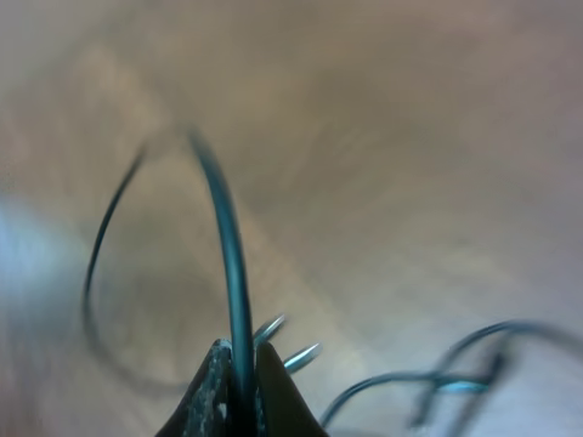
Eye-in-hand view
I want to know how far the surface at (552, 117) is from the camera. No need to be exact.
38 centimeters.
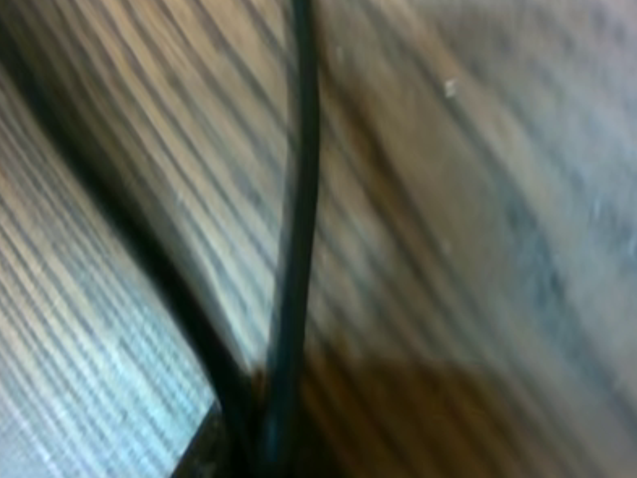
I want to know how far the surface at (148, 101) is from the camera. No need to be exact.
10 centimeters.
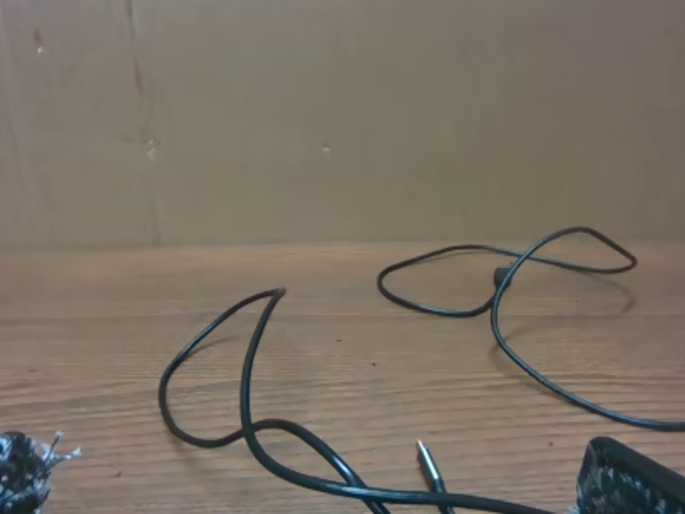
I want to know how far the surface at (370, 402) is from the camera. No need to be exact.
38 centimeters.
